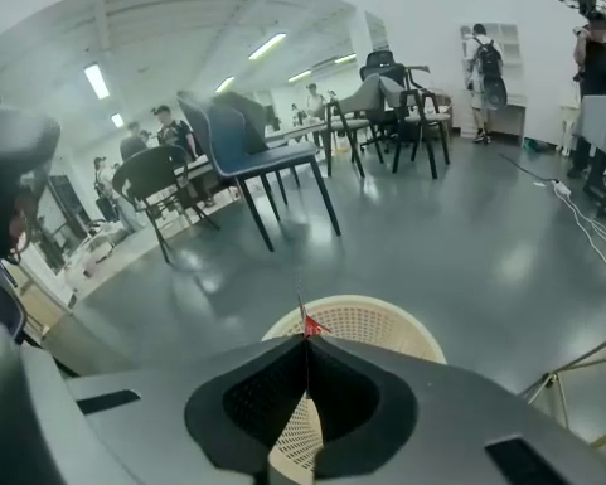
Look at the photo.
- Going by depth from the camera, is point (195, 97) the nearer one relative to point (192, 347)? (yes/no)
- no
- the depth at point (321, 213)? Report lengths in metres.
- The camera is 1.25 m from point (321, 213).
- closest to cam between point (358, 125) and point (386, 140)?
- Point (358, 125), by the look of it.
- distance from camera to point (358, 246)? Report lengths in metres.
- Approximately 0.90 m.
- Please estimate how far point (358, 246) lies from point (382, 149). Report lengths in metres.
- Approximately 2.10 m.
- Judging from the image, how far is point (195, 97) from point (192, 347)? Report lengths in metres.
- Roughly 1.15 m in a straight line.
